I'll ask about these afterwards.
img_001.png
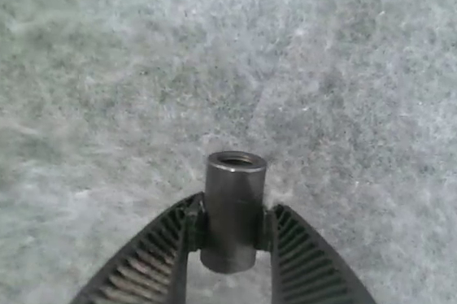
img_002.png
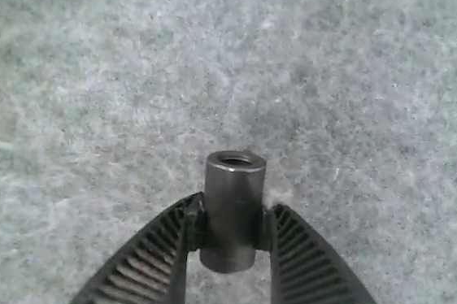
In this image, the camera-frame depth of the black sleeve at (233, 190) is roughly 12 cm.
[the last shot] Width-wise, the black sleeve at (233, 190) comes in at 2 cm.
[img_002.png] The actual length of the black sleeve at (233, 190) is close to 4 cm.
